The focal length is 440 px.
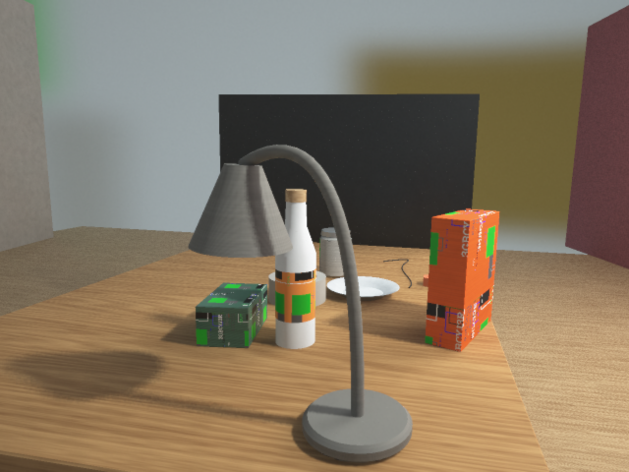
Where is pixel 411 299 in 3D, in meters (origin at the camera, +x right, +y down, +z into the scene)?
(0.197, 0.130, 0.893)

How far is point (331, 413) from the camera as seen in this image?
455 millimetres

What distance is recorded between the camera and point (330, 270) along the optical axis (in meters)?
1.049

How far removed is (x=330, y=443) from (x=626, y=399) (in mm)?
1895

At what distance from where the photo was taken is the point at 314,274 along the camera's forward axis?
657mm

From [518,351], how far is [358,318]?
6.881 feet

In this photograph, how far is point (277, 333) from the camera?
668mm

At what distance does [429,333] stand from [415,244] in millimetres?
791

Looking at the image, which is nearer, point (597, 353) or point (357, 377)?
point (357, 377)

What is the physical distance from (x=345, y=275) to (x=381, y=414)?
15.1cm

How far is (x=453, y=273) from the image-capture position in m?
0.632

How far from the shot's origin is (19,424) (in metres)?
0.480

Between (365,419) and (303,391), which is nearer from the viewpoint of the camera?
(365,419)

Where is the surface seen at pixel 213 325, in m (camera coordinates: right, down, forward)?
(-0.146, 0.131, 0.660)

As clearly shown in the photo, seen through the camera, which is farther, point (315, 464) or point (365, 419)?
point (365, 419)

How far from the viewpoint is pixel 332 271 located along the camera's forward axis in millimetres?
1048

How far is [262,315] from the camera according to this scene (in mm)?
749
